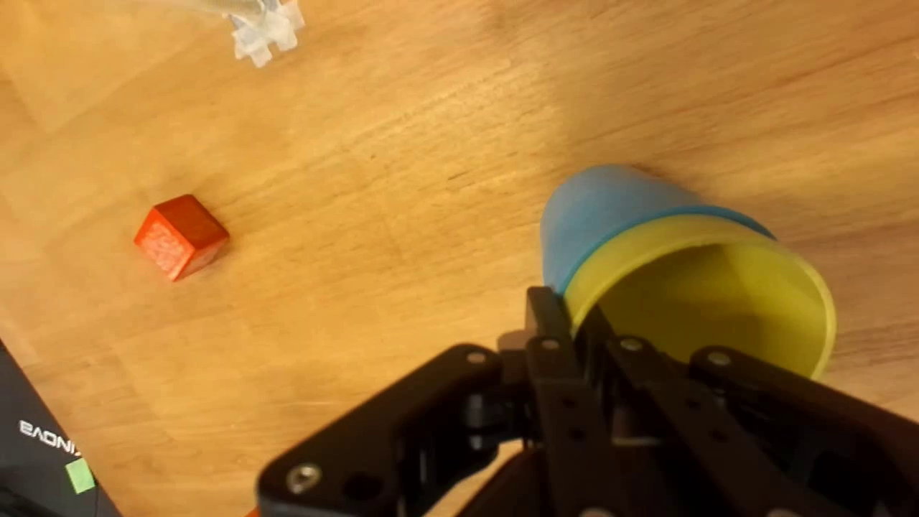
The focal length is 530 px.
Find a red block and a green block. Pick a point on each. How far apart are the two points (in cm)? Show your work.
Red block: pixel (180, 238), depth ≈ 31.1 cm
Green block: pixel (81, 487), depth ≈ 131.2 cm
Gap across the image ≈ 97.0 cm
Depth gap = 131.2 - 31.1 = 100.1 cm
Total distance = √(gap across the image² + depth gap²) = √(97.0² + 100.1²) = 139.4 cm
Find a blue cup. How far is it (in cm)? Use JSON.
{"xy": [611, 198], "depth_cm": 18.0}
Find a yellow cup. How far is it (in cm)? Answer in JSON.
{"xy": [693, 282], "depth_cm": 18.8}
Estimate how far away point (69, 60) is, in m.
0.33
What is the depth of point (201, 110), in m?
0.30
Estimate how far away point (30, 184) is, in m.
0.38
